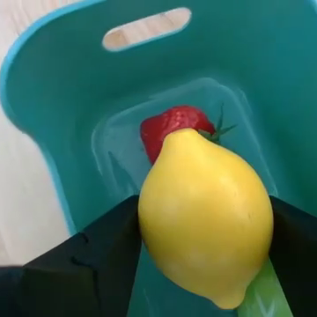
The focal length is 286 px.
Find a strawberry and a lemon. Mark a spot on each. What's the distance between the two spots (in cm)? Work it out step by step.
Strawberry: pixel (173, 118), depth ~ 12.4 cm
Lemon: pixel (205, 228), depth ~ 7.9 cm
Gap across the image ~ 3.8 cm
Depth gap = 12.4 - 7.9 = 4.5 cm
Distance = sqrt(gap across the image**2 + depth gap**2) = sqrt(3.8**2 + 4.5**2) = 5.9 cm
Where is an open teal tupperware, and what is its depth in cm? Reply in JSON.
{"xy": [41, 116], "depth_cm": 10.4}
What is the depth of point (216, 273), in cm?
8.0
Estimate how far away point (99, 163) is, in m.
0.133
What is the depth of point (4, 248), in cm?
13.0
